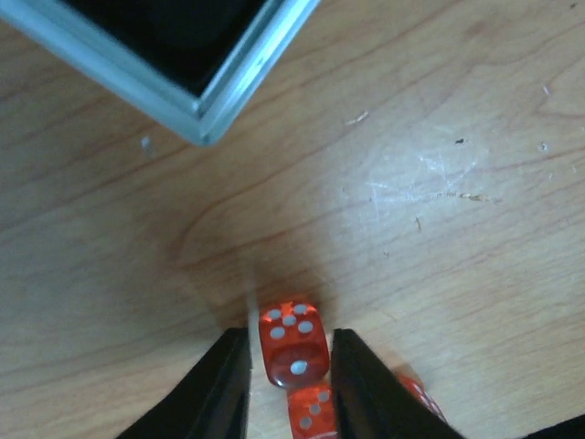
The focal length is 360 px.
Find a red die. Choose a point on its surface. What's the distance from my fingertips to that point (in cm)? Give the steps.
Where the fingertips would meet: at (291, 350), depth: about 9.5 cm
Red die: at (295, 351), depth: about 8.4 cm
Ahead = object depth - fingertip depth = 8.4 - 9.5 = -1.1 cm
Right of the fingertips: about 0.1 cm
Down from the fingertips: about -0.4 cm
Straight-line distance = sqrt(ahead^2 + right^2 + down^2) = sqrt((-1.1)^2 + 0.1^2 + (-0.4)^2) = 1.2 cm
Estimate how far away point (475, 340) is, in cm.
11.4
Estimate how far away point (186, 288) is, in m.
0.09
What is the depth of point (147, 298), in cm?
9.0
